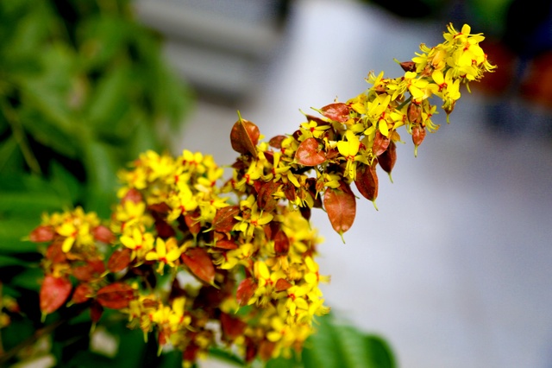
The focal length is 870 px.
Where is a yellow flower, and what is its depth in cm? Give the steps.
Position in the image: (350, 153)
Endpoints: (349, 130), (351, 179)
Size in the image = √((351 - 349)² + (179 - 130)²) = 49 px
Real size ≈ 1.9 cm
Depth = focal length · real size / size in the image = 870 · 1.9 / 49 = 33.7 cm
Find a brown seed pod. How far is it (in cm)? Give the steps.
Position in the image: (388, 158)
Endpoints: (391, 180), (392, 141)
Size in the image = √((392 - 391)² + (180 - 141)²) = 39 px
Real size ≈ 1.6 cm
Depth = focal length · real size / size in the image = 870 · 1.6 / 39 = 35.7 cm
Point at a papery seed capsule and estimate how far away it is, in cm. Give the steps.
Position in the image: (367, 181)
Endpoints: (363, 163), (376, 208)
Size in the image = √((376 - 363)² + (208 - 163)²) = 47 px
Real size ≈ 1.9 cm
Depth = focal length · real size / size in the image = 870 · 1.9 / 47 = 35.2 cm
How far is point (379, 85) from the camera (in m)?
0.343
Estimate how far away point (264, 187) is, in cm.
35.1
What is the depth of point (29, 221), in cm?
46.2
